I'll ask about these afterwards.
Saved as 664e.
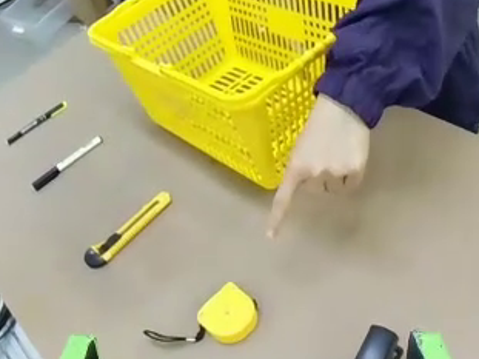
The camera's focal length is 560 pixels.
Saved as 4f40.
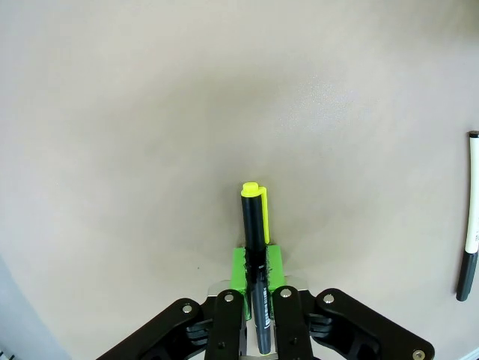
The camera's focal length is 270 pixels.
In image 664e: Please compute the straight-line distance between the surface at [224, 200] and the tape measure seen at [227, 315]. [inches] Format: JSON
{"estimate_in": 7.4}
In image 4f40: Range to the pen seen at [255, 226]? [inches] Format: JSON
{"estimate_in": 5.4}
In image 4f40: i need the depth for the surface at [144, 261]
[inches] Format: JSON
{"estimate_in": 6.5}
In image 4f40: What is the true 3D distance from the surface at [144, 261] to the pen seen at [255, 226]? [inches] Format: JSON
{"estimate_in": 3.2}
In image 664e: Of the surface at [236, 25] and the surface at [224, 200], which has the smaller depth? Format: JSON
{"estimate": "surface at [224, 200]"}
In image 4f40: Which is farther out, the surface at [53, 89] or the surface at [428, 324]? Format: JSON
{"estimate": "surface at [428, 324]"}
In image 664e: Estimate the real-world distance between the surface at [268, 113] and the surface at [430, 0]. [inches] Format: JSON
{"estimate_in": 8.5}
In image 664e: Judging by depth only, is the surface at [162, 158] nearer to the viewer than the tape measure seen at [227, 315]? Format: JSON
{"estimate": false}
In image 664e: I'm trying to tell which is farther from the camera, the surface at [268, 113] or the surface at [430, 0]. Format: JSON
{"estimate": "surface at [268, 113]"}
